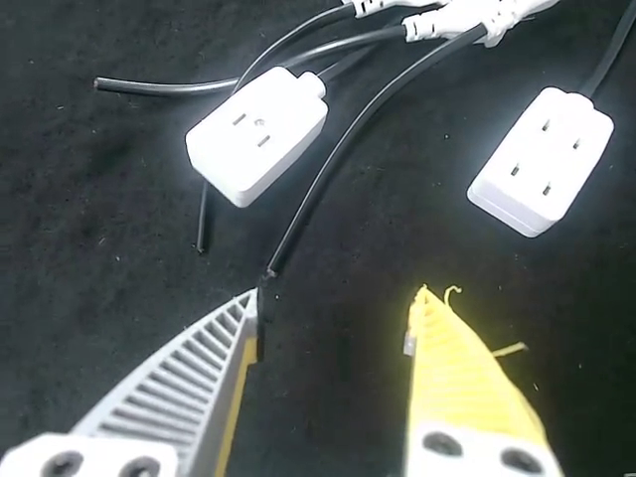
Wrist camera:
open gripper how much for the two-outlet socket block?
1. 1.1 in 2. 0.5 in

1.

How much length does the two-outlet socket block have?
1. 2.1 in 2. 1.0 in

1.

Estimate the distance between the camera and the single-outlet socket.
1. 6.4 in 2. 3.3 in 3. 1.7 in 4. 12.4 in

1.

